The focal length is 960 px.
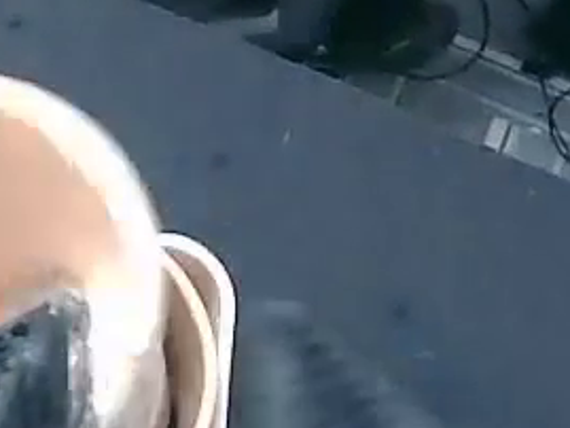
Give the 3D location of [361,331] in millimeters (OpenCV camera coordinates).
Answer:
(29, 45, 383)

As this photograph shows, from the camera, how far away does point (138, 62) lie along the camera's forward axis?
16.56 inches

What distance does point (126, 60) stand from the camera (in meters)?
0.420

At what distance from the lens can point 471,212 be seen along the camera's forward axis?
41.6 centimetres

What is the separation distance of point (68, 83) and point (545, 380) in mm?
225

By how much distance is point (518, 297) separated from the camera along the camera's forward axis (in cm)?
40.2

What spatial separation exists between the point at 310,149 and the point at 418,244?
5.9 centimetres

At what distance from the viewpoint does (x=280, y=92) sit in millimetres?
426

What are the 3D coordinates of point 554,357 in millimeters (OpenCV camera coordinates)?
(101, 54, 394)

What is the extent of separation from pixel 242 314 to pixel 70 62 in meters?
0.136

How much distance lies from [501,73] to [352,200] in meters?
0.972

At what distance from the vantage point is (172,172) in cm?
39.9

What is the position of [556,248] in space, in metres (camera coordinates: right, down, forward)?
(0.108, 0.014, 0.415)

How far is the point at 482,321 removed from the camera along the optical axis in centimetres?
39.5

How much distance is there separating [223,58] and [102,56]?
54 millimetres

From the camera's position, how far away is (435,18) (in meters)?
1.335

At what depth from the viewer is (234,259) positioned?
1.271 ft
